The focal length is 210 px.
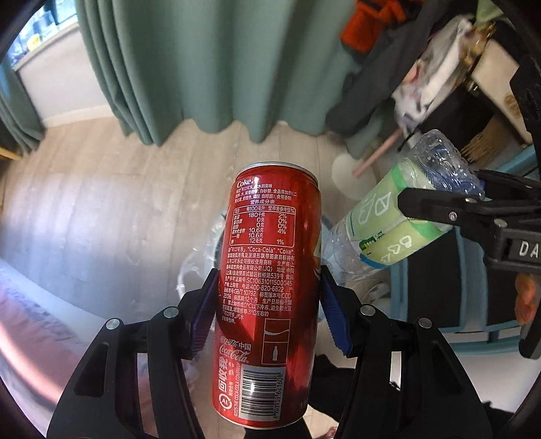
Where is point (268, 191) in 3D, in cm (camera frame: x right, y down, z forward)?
(0.0, -1.4, 10.3)

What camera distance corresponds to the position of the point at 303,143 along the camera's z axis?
0.839m

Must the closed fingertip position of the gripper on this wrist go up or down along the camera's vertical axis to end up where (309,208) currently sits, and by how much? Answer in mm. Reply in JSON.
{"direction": "up", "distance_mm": 41}

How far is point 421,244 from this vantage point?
0.103m

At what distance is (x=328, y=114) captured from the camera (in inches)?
21.42

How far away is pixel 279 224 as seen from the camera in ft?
0.318

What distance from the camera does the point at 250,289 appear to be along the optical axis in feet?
0.291

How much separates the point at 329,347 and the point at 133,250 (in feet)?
2.390

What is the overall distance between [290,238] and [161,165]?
2.468 feet

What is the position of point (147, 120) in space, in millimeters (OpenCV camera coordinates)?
(-417, -343, 570)

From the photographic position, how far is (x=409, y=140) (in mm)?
437

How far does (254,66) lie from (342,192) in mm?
566

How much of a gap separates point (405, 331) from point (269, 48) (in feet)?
1.930

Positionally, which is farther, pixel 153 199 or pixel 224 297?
pixel 153 199

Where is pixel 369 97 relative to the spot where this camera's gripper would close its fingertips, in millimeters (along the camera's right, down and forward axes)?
(241, -329, 264)

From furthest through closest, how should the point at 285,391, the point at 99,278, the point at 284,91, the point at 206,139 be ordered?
the point at 206,139, the point at 284,91, the point at 99,278, the point at 285,391

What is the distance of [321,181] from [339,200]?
102 mm

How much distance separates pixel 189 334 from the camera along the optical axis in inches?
2.60

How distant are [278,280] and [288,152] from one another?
0.780 meters

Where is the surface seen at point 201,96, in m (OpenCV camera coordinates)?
(-0.232, -0.419, 0.595)

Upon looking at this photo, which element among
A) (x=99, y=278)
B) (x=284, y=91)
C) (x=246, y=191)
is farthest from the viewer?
(x=284, y=91)

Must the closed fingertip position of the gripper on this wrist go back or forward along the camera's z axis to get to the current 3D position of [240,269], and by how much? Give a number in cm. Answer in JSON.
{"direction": "back", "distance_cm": 3.7}

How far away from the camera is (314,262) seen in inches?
3.97

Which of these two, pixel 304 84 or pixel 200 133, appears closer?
pixel 304 84

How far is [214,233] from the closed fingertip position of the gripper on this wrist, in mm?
220

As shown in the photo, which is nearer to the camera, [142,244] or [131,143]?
[142,244]

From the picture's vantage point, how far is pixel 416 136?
405 millimetres
